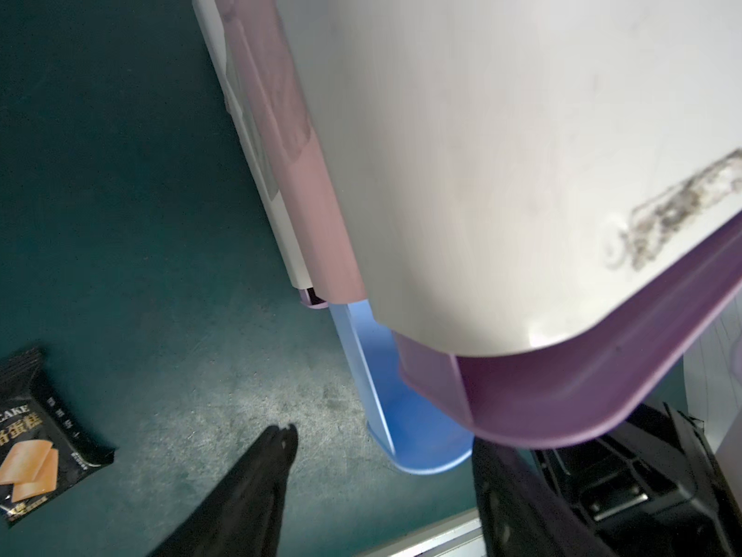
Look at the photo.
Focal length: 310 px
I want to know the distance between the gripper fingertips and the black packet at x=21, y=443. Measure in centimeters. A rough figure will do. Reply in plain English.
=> approx 23cm
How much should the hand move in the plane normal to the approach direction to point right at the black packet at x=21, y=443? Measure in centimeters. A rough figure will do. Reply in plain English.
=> Shift 21cm left and 7cm down.
